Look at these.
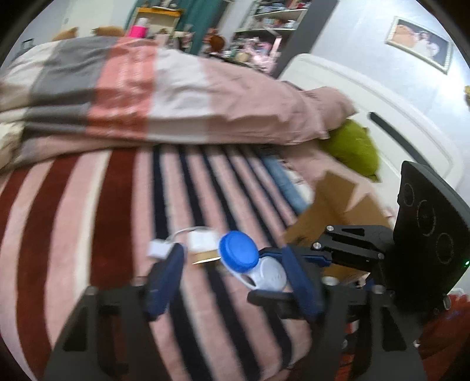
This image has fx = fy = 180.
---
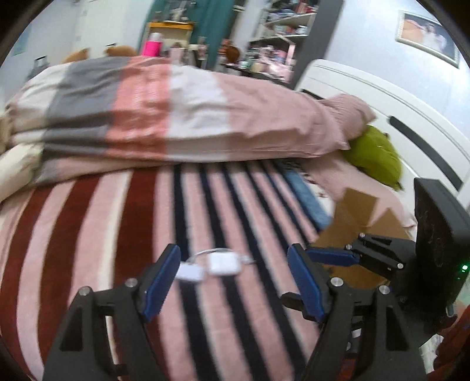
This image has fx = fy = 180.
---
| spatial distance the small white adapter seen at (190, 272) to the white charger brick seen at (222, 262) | 0.06 metres |
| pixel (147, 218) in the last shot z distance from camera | 0.32 metres |
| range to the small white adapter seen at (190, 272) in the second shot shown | 0.26 metres |
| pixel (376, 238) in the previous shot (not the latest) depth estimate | 0.12 metres |
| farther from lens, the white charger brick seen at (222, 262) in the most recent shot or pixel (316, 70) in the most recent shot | Pixel (316, 70) in the most recent shot |
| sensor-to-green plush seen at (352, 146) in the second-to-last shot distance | 0.64 metres |
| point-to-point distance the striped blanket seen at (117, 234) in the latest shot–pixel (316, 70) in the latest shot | 1.59 metres |
